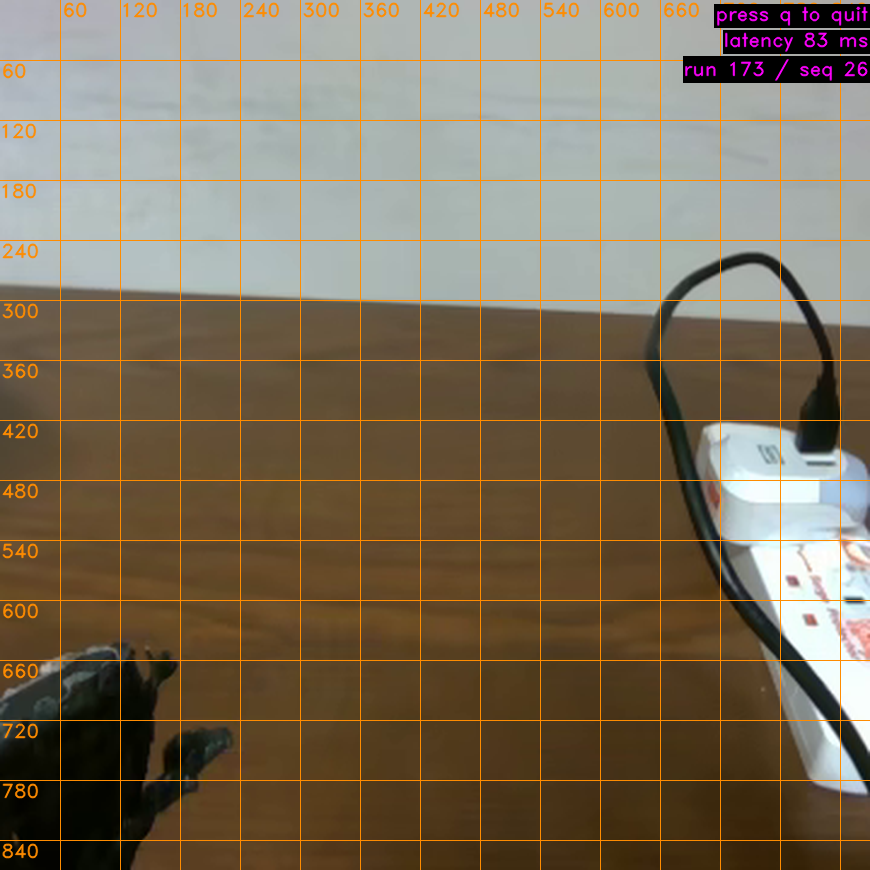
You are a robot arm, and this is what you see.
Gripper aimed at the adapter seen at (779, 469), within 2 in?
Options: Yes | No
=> No
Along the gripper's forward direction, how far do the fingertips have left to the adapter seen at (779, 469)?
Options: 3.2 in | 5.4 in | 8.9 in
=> 8.9 in
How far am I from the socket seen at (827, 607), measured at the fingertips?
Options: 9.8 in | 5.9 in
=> 9.8 in
